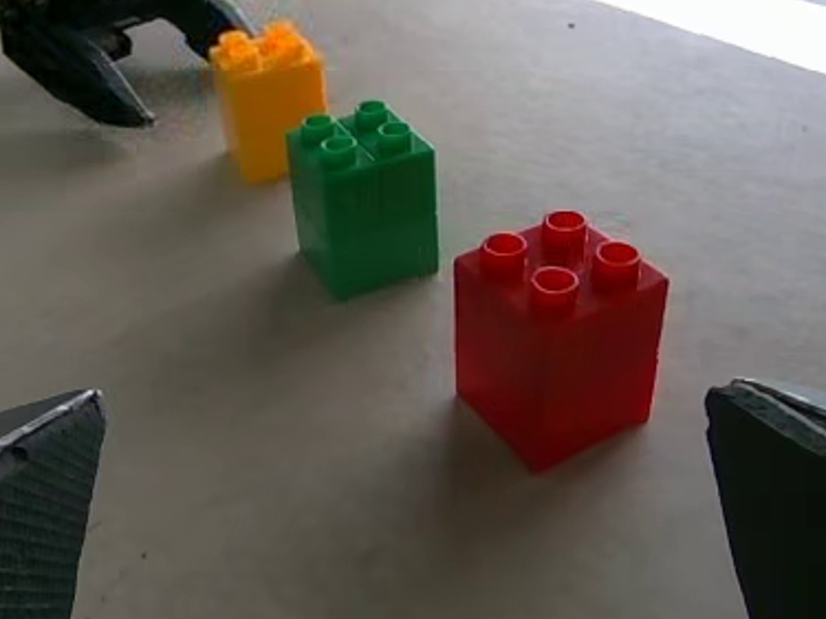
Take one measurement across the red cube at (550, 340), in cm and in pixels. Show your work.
Real size: about 4.2 cm
Endpoints: (454, 340), (661, 340)
Apparent size = 661 - 454 = 207 px
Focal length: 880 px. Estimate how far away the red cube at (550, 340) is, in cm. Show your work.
Depth = focal length * real size / apparent size = 880 * 4.2 / 207 = 17.9 cm
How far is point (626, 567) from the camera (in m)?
0.160
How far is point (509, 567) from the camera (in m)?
0.163
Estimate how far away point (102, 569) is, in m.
0.173
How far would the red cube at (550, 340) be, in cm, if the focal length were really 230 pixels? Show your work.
Depth = focal length * real size / apparent size = 230 * 4.2 / 207 = 4.7 cm
